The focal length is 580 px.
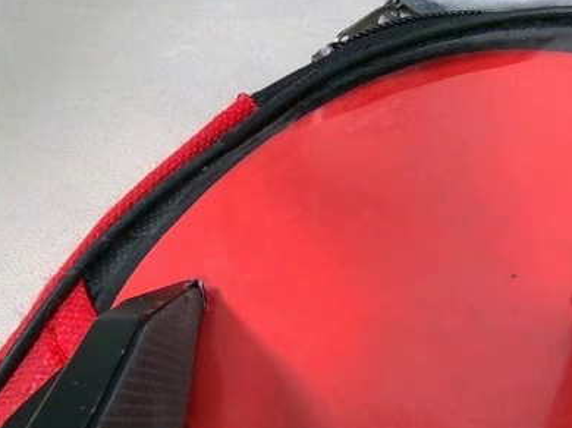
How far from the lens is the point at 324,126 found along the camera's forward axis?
0.117 m

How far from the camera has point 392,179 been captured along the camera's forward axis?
0.368ft

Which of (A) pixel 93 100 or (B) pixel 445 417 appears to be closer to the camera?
(B) pixel 445 417

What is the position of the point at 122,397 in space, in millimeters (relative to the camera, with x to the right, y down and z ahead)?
(-19, 21, 68)

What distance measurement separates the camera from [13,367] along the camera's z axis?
9.7cm

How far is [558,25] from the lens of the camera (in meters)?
0.128

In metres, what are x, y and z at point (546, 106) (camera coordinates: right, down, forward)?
(0.053, -0.022, 0.114)

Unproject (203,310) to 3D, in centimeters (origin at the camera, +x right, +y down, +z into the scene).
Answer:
(-1.4, 1.7, 10.2)

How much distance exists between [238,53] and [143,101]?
25 millimetres

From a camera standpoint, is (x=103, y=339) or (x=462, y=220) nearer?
(x=103, y=339)

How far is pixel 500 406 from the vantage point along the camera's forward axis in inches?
3.65

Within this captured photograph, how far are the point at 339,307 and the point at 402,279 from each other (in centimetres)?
1.3

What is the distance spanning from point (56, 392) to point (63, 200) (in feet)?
0.222

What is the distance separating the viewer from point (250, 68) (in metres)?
0.139

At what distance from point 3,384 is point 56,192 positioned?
0.044m

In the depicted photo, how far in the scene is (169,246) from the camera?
108 millimetres

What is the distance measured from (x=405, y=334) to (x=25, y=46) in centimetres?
11.3

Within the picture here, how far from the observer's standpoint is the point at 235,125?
0.397 feet

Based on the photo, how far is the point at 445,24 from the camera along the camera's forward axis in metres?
0.124
